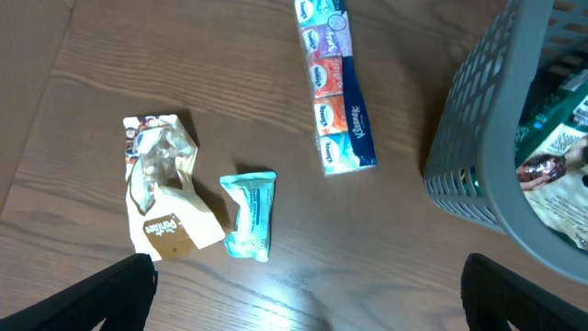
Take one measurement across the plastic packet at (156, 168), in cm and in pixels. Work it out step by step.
Actual size ≈ 23.0 cm
Endpoints: (140, 117), (183, 254)
Size in pixels = √((183 - 140)² + (254 - 117)²) = 144 px
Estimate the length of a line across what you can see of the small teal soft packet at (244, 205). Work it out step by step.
Actual size ≈ 11.6 cm
Endpoints: (240, 256), (248, 174)
Size in pixels = √((248 - 240)² + (256 - 174)²) = 82 px
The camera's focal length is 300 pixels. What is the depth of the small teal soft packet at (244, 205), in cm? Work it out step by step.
Distance = focal length × actual size / size in pixels = 300 × 11.6 / 82 = 42.4 cm
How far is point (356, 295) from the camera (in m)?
0.433
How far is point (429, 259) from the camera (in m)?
0.432
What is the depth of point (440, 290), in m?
0.426
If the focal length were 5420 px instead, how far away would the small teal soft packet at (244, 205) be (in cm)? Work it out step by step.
Distance = focal length × actual size / size in pixels = 5420 × 11.6 / 82 = 766.7 cm
